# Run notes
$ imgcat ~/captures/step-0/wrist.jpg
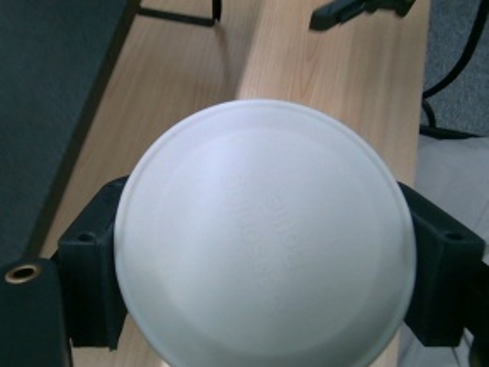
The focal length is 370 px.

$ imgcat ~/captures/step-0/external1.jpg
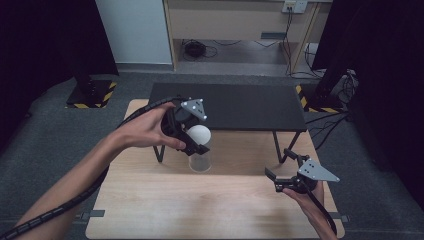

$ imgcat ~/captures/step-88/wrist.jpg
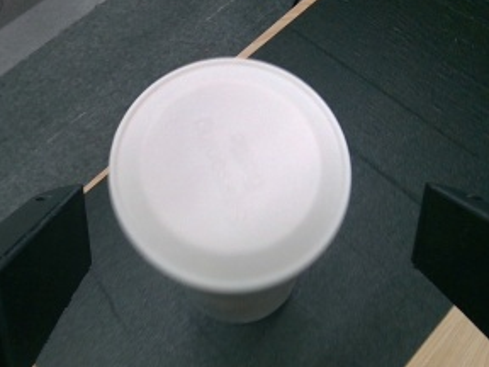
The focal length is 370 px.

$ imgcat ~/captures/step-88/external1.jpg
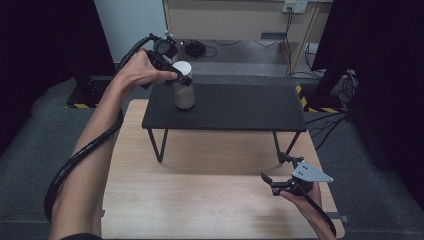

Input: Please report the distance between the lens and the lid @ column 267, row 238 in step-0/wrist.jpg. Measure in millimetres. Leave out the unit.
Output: 80
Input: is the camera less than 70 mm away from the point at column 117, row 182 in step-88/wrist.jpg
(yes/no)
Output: no
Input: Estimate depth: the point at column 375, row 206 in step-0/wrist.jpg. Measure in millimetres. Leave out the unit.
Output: 82
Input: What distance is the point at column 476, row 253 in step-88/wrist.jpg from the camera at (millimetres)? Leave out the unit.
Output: 83
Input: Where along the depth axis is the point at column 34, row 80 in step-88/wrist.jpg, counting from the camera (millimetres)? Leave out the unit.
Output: 1314
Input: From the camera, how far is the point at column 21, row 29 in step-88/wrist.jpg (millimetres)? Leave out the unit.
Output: 1423
